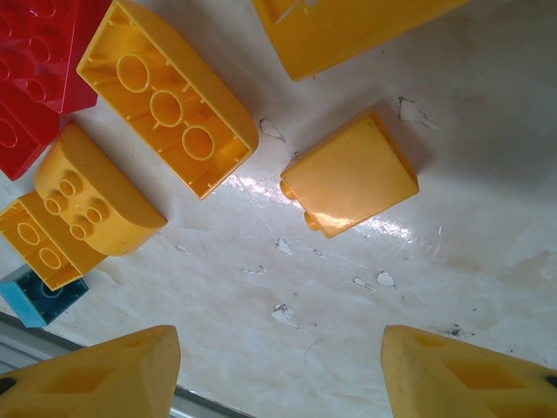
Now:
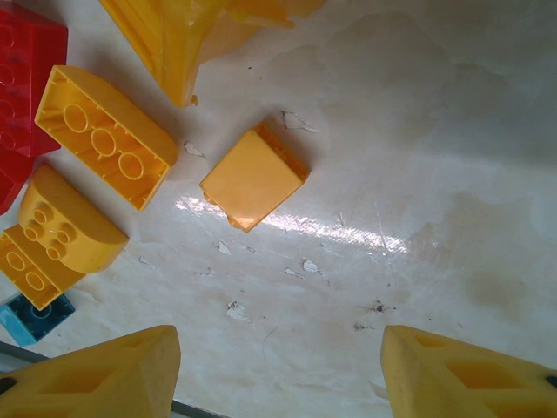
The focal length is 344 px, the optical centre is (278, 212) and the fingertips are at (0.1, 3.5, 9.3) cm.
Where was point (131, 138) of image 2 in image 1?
[207, 108]
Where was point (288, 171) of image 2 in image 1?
[405, 175]
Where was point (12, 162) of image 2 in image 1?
[36, 118]
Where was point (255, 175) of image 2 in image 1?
[359, 174]
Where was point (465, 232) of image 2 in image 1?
out of view
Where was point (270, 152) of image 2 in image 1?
[387, 150]
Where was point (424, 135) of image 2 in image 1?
out of view
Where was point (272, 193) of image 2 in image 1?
[376, 198]
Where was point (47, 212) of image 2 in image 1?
[76, 183]
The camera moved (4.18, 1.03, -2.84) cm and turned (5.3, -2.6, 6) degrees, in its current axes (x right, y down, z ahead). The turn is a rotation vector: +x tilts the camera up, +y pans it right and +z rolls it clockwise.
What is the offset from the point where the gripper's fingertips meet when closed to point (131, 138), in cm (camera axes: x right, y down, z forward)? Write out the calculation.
Same point in image 1: (207, 108)
Lens distortion: small
Corrected for the turn = (207, 108) rotated by (-5.3, 2.6, -6) degrees = (216, 149)
Disparity in x = 216 - 131 = 85 px
Pixels from centre = 216 - 278 = -62 px
Depth = (focal length * move right - pixels from centre * move ahead) / disparity = (344 * 4.18 - (-62) * (-2.84)) / 85 = (1437.92 - 176.08) / 85 = 1261.84 / 85 = 14.8 cm
Right of the camera = (x - centre x) * depth / focal length = (131 - 278) * 14.8 / 344 = -6.3 cm
Down from the camera = (y - centre y) * depth / focal length = (138 - 212) * 14.8 / 344 = -3.2 cm
Offset = (right, down, depth) - fingertips = (-6.3, -3.2, 14.8) - (0.1, 3.5, 9.3) = (-6.4, -6.7, 5.5) cm
Between the fingers? no
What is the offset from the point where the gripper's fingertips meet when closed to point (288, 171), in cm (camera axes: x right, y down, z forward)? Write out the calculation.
Same point in image 1: (405, 175)
Lens distortion: small
Corrected for the turn = (405, 175) rotated by (-5.3, 2.6, -6) degrees = (419, 193)
Disparity in x = 419 - 288 = 131 px
Pixels from centre = 419 - 278 = 141 px
Depth = (focal length * move right - pixels from centre * move ahead) / disparity = (344 * 4.18 - 141 * (-2.84)) / 131 = (1437.92 - (-400.44)) / 131 = 1838.36 / 131 = 14.0 cm
Right of the camera = (x - centre x) * depth / focal length = (288 - 278) * 14.0 / 344 = 0.4 cm
Down from the camera = (y - centre y) * depth / focal length = (171 - 212) * 14.0 / 344 = -1.7 cm
Offset = (right, down, depth) - fingertips = (0.4, -1.7, 14.0) - (0.1, 3.5, 9.3) = (0.3, -5.2, 4.7) cm
Between the fingers? no
